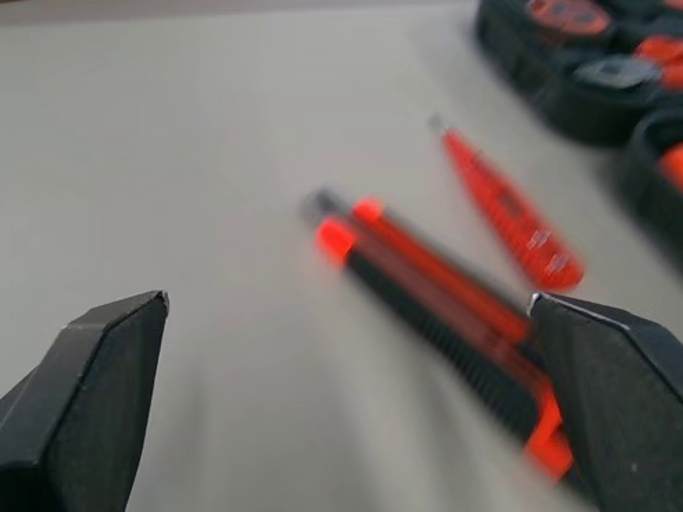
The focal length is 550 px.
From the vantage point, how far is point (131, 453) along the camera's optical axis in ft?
0.260

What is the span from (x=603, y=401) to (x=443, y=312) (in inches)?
4.04

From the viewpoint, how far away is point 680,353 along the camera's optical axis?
7.4 cm

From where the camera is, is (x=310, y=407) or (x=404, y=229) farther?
(x=404, y=229)

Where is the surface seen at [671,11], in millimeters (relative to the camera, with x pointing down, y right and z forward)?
(-146, 196, 342)

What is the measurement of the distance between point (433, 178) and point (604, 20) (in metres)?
0.174

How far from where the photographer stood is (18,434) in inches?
2.25

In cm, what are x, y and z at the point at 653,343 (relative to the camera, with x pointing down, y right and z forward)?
(1.2, 4.2, 7.5)

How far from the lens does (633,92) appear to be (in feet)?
0.907

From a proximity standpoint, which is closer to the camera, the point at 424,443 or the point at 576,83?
the point at 424,443

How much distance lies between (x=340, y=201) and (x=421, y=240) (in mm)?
37

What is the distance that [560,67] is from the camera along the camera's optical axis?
0.283 meters

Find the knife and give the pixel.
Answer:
[446, 315]

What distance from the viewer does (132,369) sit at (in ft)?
0.266

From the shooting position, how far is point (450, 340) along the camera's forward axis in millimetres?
177

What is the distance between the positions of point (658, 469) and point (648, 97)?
252 millimetres

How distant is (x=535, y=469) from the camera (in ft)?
0.493
